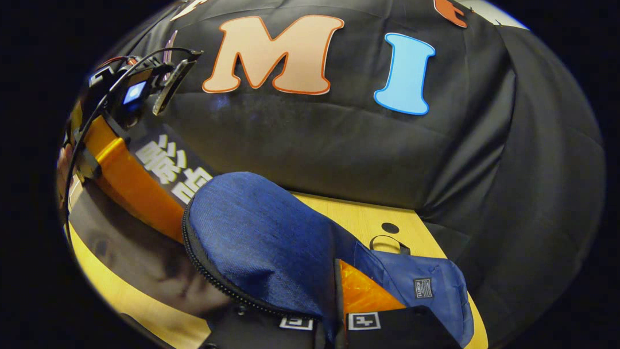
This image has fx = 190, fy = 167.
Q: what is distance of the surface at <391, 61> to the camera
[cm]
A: Roughly 35.9 cm from the viewpoint.
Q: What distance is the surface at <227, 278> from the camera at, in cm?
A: About 7.6 cm.
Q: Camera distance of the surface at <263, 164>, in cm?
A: About 51.7 cm.
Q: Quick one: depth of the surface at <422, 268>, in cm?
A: Approximately 20.9 cm.
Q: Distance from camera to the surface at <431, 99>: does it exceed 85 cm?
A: No.
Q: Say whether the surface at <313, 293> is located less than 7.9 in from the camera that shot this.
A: Yes.
